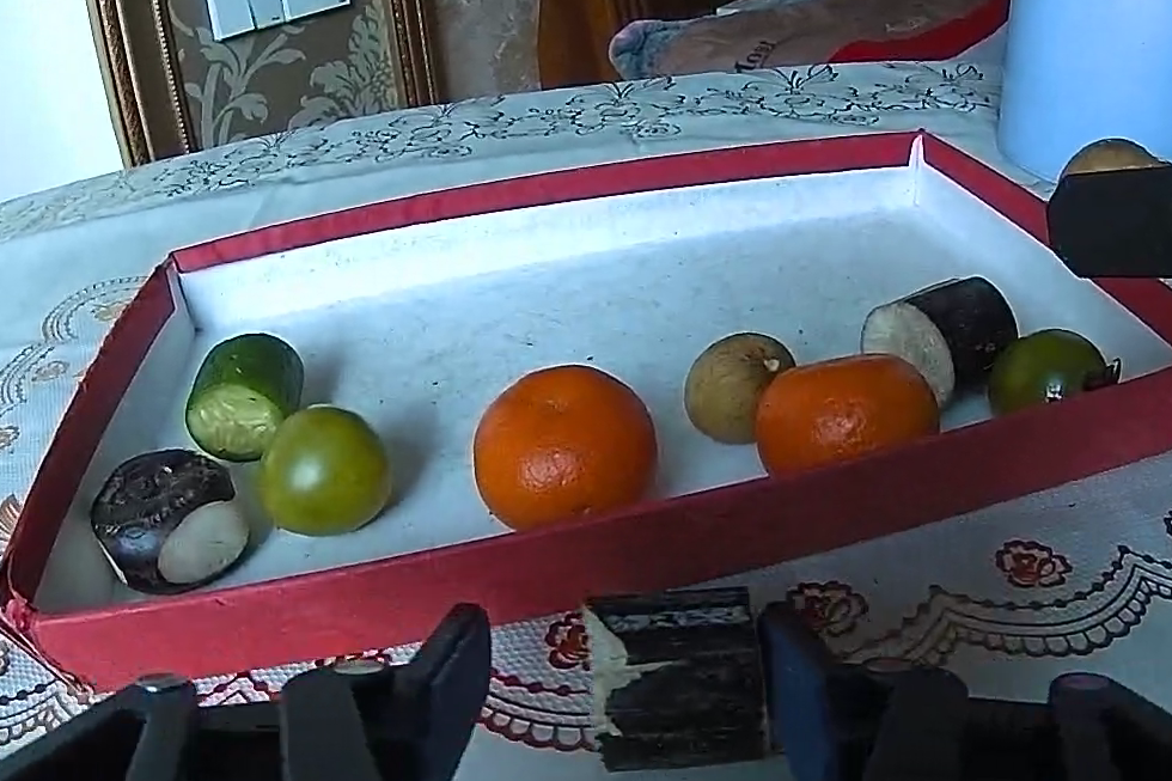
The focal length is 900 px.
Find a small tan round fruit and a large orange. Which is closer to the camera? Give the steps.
Small tan round fruit: at (728, 377), depth ≈ 22.9 cm
Large orange: at (562, 441), depth ≈ 20.0 cm
Compare the depths: 20.0 < 22.9
Closer: large orange
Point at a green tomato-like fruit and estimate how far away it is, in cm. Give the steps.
Position in the image: (323, 469)
Edges: (325, 406), (325, 535)
Span in pixels = 535 - 406 = 129 px
Real span ≈ 3.2 cm
Distance from the camera = focal length · real span / span in pixels = 900 · 3.2 / 129 = 22.3 cm
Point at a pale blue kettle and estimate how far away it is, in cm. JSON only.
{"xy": [1141, 31], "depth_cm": 35.4}
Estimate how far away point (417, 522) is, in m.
0.227
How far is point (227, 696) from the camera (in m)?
0.180
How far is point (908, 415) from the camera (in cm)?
20.0
